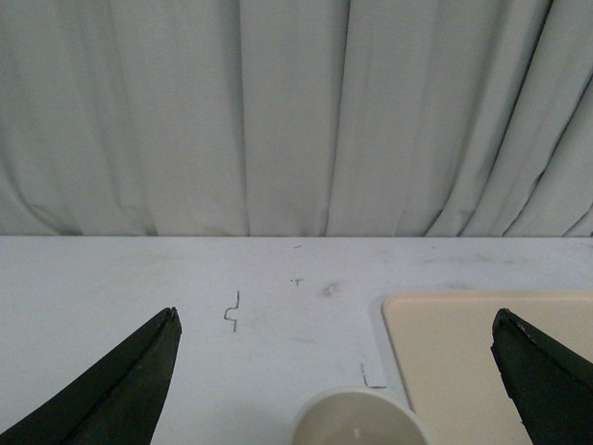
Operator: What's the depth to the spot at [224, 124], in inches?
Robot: 19.3 in
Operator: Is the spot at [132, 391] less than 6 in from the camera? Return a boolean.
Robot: true
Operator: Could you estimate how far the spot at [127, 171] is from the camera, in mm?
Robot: 531 mm
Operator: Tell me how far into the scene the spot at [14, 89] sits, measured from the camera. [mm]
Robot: 462 mm
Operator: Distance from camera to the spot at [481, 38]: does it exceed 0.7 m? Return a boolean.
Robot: false
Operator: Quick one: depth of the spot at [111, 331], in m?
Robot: 0.432 m
